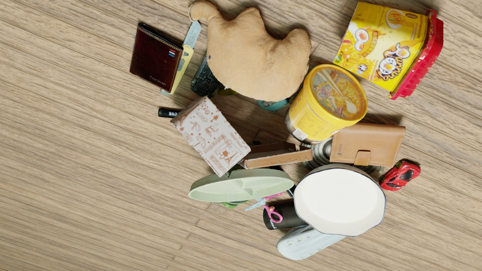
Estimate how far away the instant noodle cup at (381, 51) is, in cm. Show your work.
Edge pixels: (431, 9), (392, 99)
Physical size ≈ 14.8 cm
Size in the image = √((431 − 392)² + (99 − 9)²) = 98 px
Focal length ≈ 350 px
Depth = focal length × physical size / size in the image = 350 × 14.8 / 98 = 52.9 cm
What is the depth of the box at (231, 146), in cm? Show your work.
Edge pixels: (191, 102), (307, 160)
Physical size ≈ 25.7 cm
Size in the image = √((307 − 191)² + (160 − 102)²) = 130 px
Depth = focal length × physical size / size in the image = 350 × 25.7 / 130 = 69.2 cm
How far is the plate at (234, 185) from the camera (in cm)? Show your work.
Edge pixels: (188, 193), (293, 182)
Physical size ≈ 23.1 cm
Size in the image = √((293 − 188)² + (193 − 182)²) = 106 px
Depth = focal length × physical size / size in the image = 350 × 23.1 / 106 = 76.3 cm
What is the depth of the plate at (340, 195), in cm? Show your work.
Edge pixels: (293, 198), (386, 199)
Physical size ≈ 21.5 cm
Size in the image = √((386 − 293)² + (199 − 198)²) = 93 px
Depth = focal length × physical size / size in the image = 350 × 21.5 / 93 = 80.9 cm
